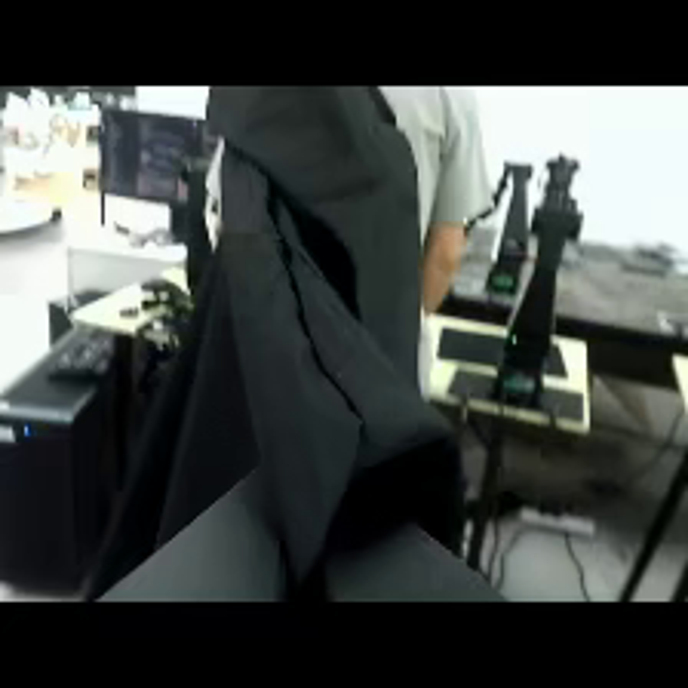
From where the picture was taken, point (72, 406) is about 65.2 in away.
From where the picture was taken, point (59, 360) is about 74.7 in away.
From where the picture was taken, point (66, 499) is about 66.7 in away.
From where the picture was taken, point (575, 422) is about 55.3 in away.
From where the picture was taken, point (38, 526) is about 68.2 in away.
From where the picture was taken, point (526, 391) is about 57.5 in away.
